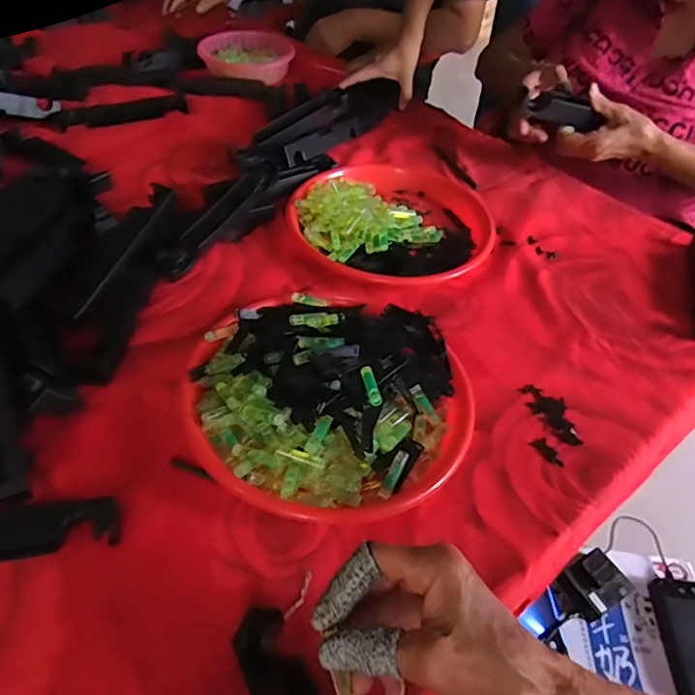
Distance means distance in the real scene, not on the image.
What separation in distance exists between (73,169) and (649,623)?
103.0cm

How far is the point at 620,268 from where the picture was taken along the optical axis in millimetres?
678

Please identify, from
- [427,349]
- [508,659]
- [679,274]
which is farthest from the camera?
[679,274]

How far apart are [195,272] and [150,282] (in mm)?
55

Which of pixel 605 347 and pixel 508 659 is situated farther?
pixel 605 347

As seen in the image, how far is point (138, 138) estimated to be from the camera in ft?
2.811

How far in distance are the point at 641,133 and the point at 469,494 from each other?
58.7 centimetres

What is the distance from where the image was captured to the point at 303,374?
0.456 meters

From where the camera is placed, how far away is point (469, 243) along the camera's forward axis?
698mm

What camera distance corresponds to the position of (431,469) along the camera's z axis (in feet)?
1.489

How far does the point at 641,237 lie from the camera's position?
0.741 m

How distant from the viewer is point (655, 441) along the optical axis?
503mm

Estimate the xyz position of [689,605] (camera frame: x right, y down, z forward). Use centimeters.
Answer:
(48.0, 36.2, 76.4)

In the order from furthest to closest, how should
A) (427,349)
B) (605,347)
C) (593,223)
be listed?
(593,223) → (605,347) → (427,349)

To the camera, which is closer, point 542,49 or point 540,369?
point 540,369

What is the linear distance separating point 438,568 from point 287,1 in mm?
2758

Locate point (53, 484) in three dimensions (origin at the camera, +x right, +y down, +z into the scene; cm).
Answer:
(-23.7, 11.0, 43.9)

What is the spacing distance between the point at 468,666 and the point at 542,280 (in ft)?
1.607

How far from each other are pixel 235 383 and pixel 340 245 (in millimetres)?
249

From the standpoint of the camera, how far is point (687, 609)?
0.760 m

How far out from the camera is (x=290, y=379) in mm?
454

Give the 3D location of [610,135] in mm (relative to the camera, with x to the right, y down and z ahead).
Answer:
(361, -292, 748)

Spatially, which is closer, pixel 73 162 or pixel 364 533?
pixel 364 533
